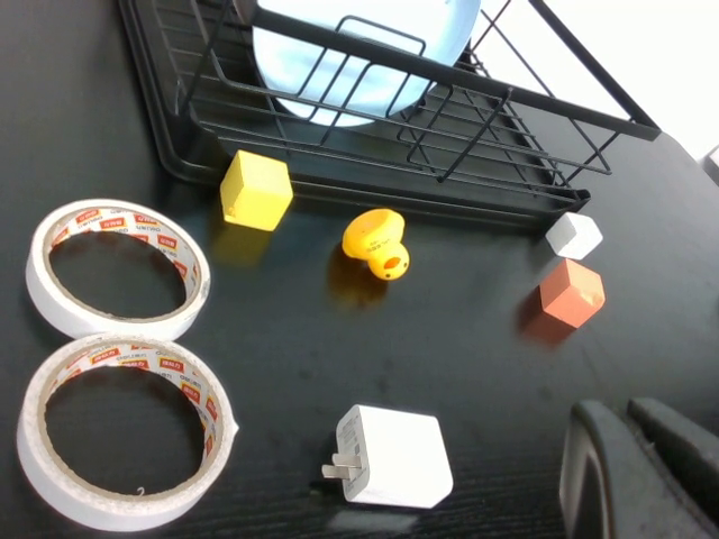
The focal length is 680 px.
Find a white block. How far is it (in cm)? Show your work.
Pixel: (575, 235)
Edge pixels: (556, 254), (591, 219)
Size in the image = sqrt((591 - 556)**2 + (254 - 219)**2) = 49 px
True size ~ 5.0 cm
Distance = focal length * true size / size in the image = 680 * 5.0 / 49 = 69.4 cm
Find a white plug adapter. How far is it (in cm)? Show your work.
Pixel: (390, 460)
Edge pixels: (338, 452), (447, 461)
Size in the image = sqrt((447 - 338)**2 + (461 - 452)**2) = 109 px
True size ~ 5.8 cm
Distance = focal length * true size / size in the image = 680 * 5.8 / 109 = 36.2 cm
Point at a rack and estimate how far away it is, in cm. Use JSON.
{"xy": [422, 157], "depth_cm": 62.5}
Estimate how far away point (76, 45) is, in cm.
51.2
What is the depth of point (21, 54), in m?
0.474
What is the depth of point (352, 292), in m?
0.472
